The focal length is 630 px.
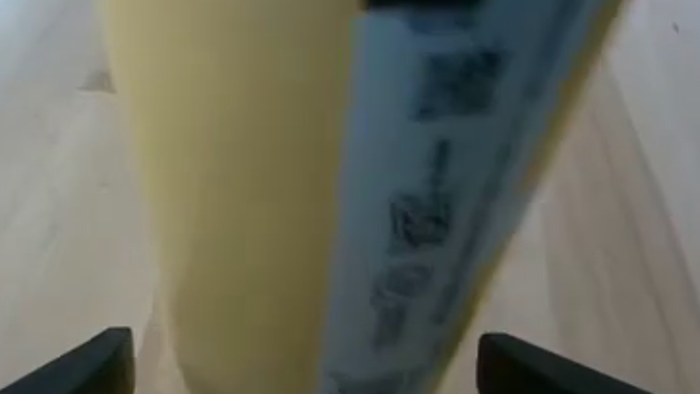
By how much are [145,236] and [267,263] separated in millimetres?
96

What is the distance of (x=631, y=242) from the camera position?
165 millimetres

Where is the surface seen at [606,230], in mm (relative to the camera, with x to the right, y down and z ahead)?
(63, 9, 167)

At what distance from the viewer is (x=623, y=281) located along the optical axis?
0.515 feet

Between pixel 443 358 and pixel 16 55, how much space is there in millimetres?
176

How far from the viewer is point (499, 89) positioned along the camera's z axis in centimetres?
4.9

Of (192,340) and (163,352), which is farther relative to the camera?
(163,352)

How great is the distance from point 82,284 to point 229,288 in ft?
0.280

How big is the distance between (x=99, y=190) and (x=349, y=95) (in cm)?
12.9

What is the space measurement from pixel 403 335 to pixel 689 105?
0.553 ft

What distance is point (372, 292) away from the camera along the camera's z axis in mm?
65

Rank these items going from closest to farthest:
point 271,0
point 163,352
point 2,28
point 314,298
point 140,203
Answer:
point 271,0, point 314,298, point 163,352, point 140,203, point 2,28

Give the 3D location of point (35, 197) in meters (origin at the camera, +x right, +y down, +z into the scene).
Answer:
(-0.082, 0.000, 0.154)

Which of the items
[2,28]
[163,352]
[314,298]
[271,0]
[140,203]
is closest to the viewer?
[271,0]

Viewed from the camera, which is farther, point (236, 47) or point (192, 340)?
point (192, 340)

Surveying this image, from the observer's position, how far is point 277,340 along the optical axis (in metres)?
0.073

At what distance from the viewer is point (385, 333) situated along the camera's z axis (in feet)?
0.234

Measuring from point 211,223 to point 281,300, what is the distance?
0.012 m

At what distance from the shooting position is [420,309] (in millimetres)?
69

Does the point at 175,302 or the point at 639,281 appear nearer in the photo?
the point at 175,302

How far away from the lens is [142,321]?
0.437ft

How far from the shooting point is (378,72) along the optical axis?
45 millimetres

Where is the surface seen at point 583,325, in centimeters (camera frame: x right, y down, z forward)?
(5.1, 2.9, 14.7)
